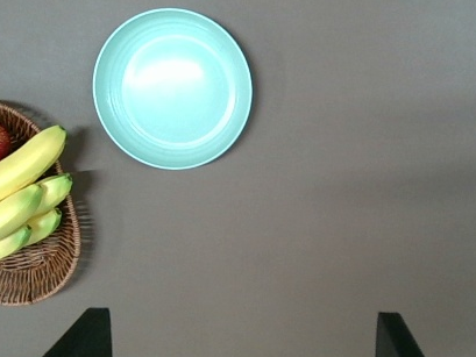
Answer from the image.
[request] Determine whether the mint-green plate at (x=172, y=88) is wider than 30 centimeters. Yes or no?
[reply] no
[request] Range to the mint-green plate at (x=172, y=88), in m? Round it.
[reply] 0.58 meters
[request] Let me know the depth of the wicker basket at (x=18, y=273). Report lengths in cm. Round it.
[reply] 62 centimeters
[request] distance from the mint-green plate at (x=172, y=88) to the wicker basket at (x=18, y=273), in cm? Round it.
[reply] 34 centimeters
